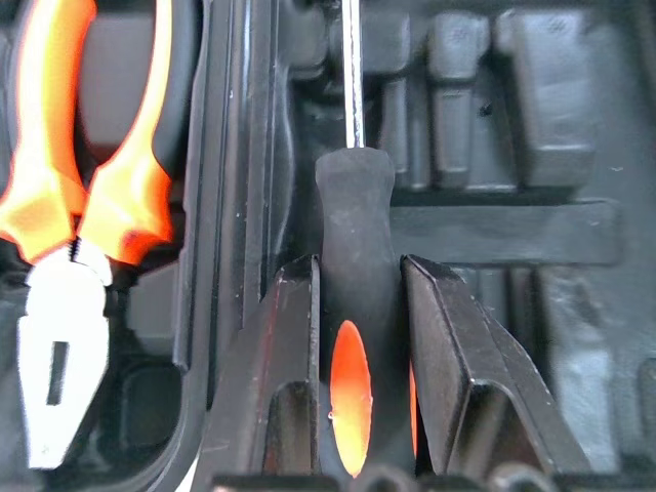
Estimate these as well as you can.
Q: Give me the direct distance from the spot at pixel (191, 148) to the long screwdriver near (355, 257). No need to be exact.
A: 5 centimetres.
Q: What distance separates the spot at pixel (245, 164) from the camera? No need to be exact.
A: 10 centimetres.
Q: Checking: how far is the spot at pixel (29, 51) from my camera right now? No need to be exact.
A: 11 centimetres.
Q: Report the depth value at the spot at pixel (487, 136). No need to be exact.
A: 12 centimetres.
